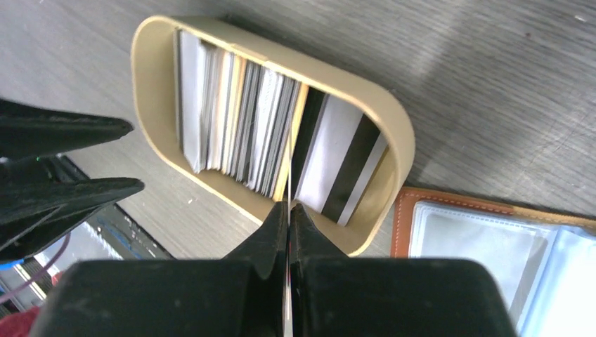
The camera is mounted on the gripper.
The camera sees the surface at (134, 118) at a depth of 308 mm.
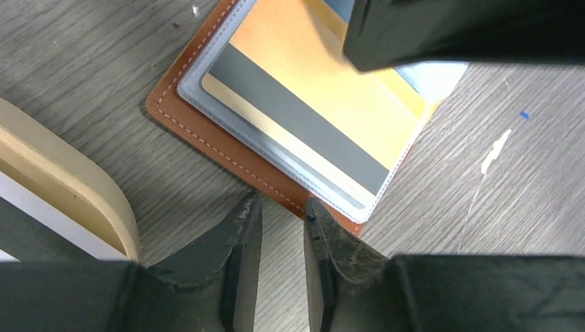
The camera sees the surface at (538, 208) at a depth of 219 mm.
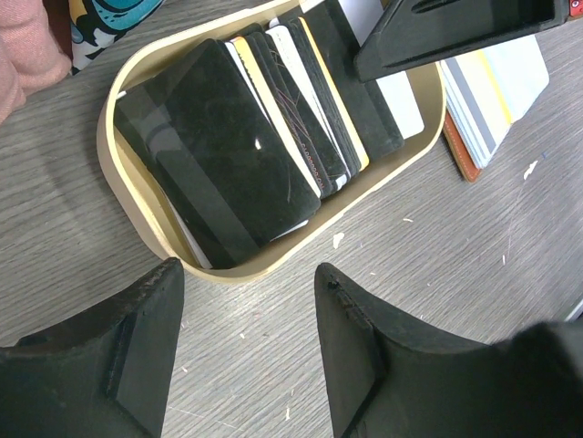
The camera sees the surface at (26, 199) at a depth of 153 mm.
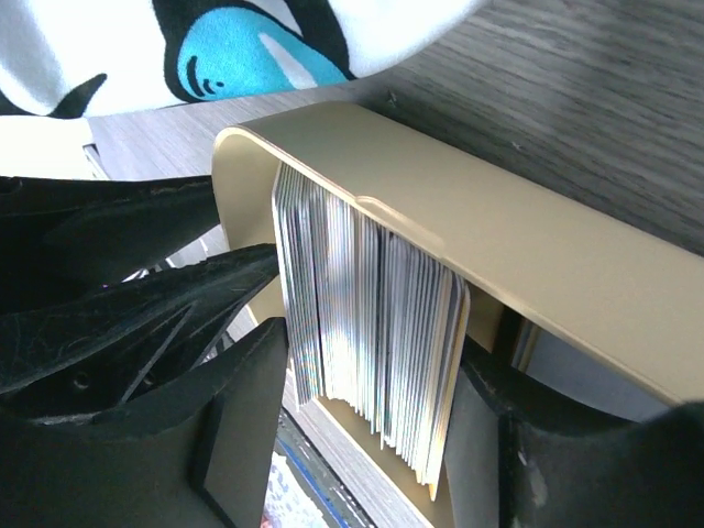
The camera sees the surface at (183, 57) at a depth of 73 mm.
